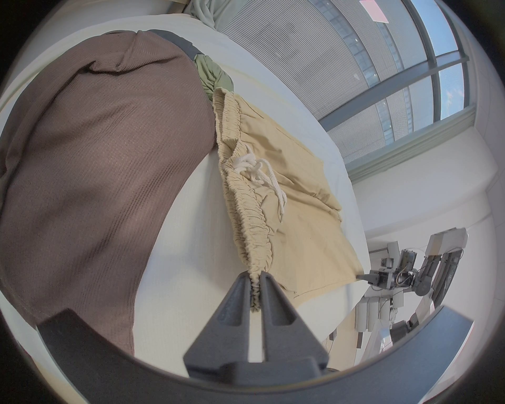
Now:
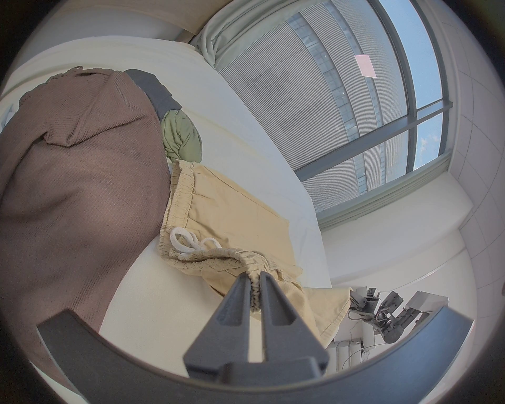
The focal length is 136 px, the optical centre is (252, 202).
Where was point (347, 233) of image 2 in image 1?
[376, 186]
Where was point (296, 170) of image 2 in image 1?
[318, 120]
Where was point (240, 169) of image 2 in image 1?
[268, 110]
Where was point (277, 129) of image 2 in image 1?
[292, 80]
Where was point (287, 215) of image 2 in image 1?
[319, 158]
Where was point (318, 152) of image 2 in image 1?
[339, 100]
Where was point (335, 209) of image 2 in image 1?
[362, 161]
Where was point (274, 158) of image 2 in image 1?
[296, 107]
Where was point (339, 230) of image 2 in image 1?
[368, 183]
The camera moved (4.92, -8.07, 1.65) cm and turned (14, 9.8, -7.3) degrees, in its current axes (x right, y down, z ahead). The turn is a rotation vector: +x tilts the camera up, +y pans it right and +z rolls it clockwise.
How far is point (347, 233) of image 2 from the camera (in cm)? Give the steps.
Same point in image 1: (376, 186)
Lens distortion: too large to triangulate
Estimated depth: about 173.9 cm
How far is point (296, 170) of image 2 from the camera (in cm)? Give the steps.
Same point in image 1: (318, 120)
Lens distortion: too large to triangulate
Estimated depth: about 151.6 cm
